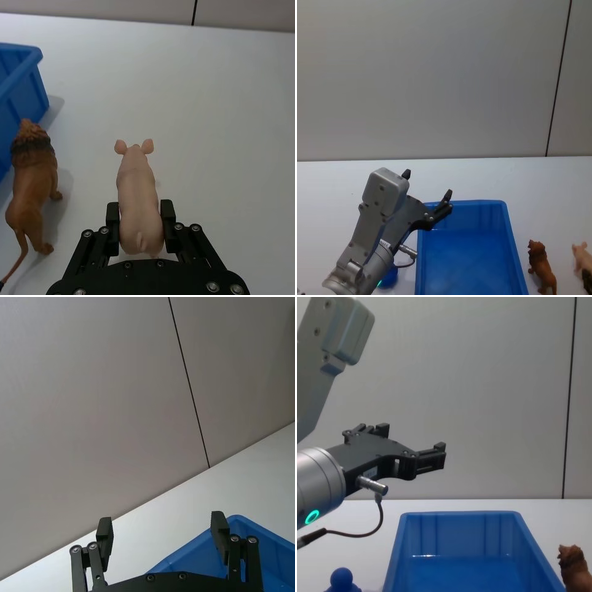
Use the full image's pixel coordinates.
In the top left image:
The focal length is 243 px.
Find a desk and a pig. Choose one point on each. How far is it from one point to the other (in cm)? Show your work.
Desk: pixel (238, 110), depth ≈ 29.3 cm
Pig: pixel (135, 185), depth ≈ 16.4 cm
Offset across the image ≈ 14.5 cm
Depth offset = 29.3 - 16.4 = 12.9 cm
Distance = √(offset across the image² + depth offset²) = √(14.5² + 12.9²) = 19.4 cm
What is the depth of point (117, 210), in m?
0.160
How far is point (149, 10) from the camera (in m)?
0.448
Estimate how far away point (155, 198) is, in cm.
16.2
